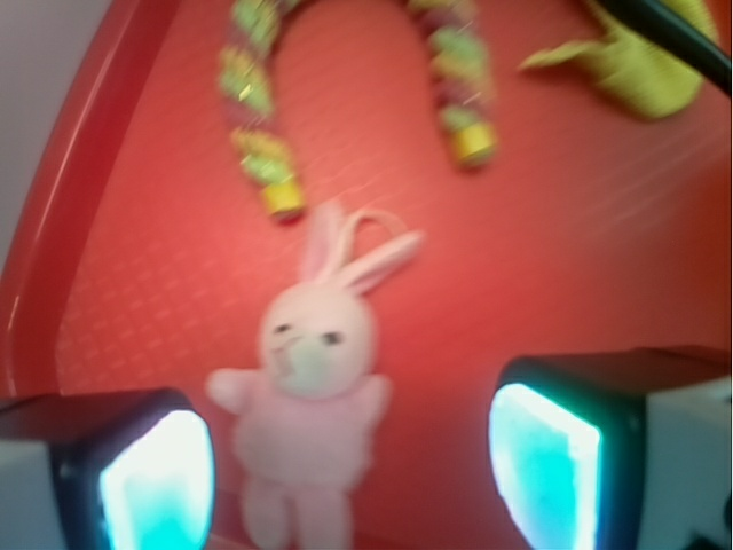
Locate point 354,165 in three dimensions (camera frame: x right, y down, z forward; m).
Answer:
(0.002, -0.042, 0.139)

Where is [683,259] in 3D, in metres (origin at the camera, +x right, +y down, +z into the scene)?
(0.133, -0.008, 0.139)

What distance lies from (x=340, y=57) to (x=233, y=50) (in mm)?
40

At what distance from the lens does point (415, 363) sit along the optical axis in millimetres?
134

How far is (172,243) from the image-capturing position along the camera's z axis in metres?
0.14

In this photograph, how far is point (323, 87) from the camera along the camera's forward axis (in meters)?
0.14

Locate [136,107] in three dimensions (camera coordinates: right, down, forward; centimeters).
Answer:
(-8.2, -6.8, 14.2)

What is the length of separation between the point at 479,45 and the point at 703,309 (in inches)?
5.35

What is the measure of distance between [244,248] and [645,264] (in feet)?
0.50

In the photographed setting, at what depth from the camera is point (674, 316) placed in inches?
5.43

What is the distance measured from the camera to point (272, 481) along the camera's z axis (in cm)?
10.9

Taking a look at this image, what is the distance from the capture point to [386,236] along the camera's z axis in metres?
0.14

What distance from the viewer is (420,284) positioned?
0.14m

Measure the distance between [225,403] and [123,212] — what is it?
0.271 feet

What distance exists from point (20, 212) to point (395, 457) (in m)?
0.16

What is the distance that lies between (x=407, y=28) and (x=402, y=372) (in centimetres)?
13.2

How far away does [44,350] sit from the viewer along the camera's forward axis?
13.4 cm

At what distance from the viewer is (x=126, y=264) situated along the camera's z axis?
0.14m
